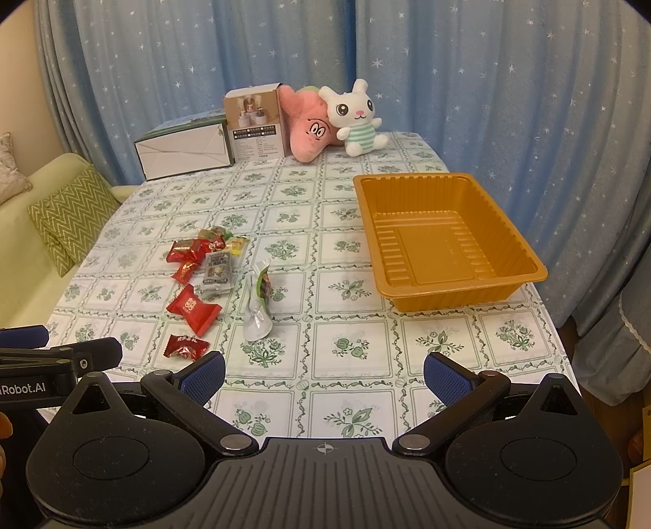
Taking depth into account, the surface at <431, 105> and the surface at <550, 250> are 76 cm apart.
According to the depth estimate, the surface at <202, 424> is 6 cm from the camera.
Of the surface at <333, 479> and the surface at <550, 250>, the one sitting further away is the surface at <550, 250>.
